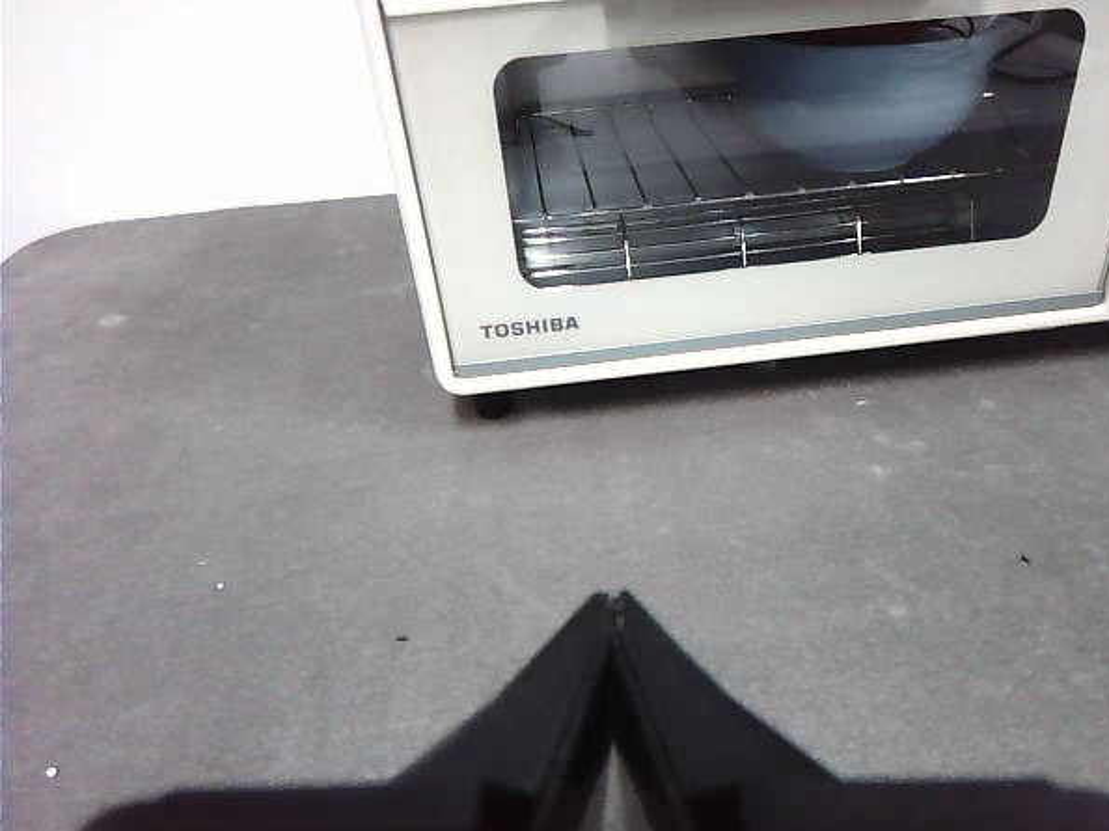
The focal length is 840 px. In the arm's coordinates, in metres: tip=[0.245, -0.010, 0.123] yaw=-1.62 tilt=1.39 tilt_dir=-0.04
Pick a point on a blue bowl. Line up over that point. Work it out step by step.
Blue bowl: at (854, 92)
Spot straight below the gripper: below the image
Gap right in the image ≈ 0.093 m
Gap up in the image ≈ 0.252 m
Image right, in the arm's axes = (cos(yaw), sin(yaw)) = (cos(-1.62), sin(-1.62)) = (-0.049, -0.999)
Image up, in the arm's axes = (-sin(yaw), cos(yaw)) = (0.999, -0.049)
Move = gap right · image right + gap up · image up = 0.093 · (-0.049, -0.999) + 0.252 · (0.999, -0.049) = (0.247, -0.105) m
New position = tip + move = (0.245, -0.010) + (0.247, -0.105) = (0.492, -0.115) m
Distance to move = √(0.247² + (-0.105)²) = 0.268 m
Lined up already (within 0.02 m)? 0.268 ≥ 0.02, so no
